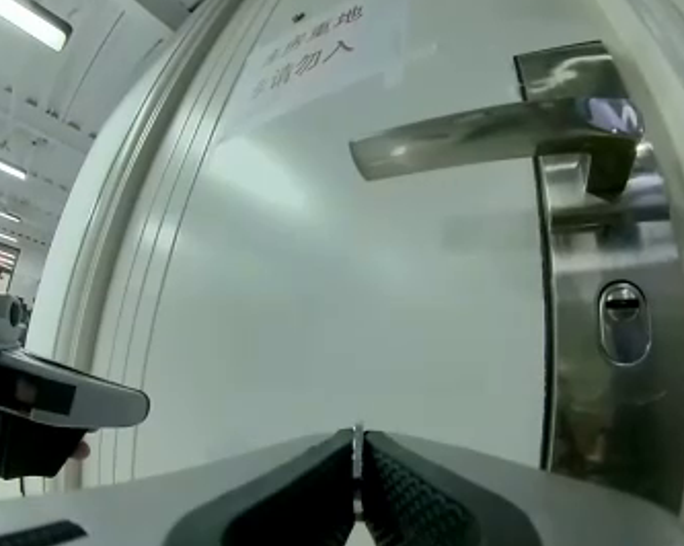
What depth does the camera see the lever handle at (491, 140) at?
about 122 millimetres
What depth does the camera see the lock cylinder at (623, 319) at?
about 114 millimetres
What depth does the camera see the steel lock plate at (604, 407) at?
about 108 millimetres
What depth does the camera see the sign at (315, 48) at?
about 382 millimetres
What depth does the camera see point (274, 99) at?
about 388 millimetres
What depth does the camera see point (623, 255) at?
about 121 millimetres
